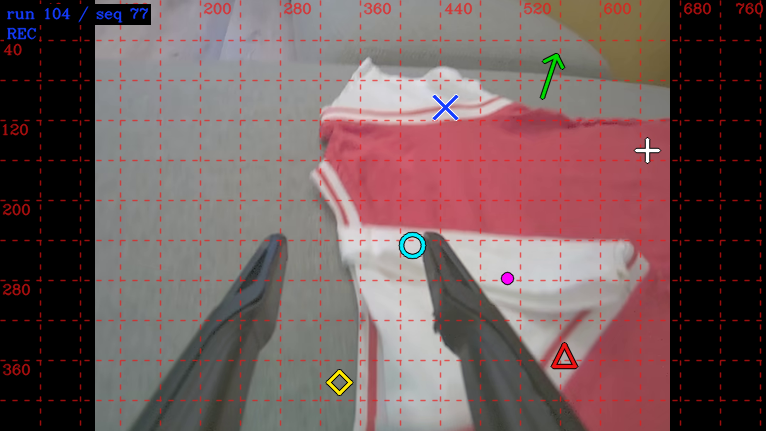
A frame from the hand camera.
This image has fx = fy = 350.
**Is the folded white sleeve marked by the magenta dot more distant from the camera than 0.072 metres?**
Yes.

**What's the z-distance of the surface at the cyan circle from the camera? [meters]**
About 0.171 metres from the camera.

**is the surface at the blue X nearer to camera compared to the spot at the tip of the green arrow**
Yes.

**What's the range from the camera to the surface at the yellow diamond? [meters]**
About 0.134 metres.

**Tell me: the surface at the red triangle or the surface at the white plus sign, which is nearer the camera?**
The surface at the red triangle.

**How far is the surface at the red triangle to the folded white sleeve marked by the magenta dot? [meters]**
Around 0.039 metres, point to point.

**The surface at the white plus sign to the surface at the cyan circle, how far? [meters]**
Close to 0.247 metres.

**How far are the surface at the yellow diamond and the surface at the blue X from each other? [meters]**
Looks like 0.214 metres.

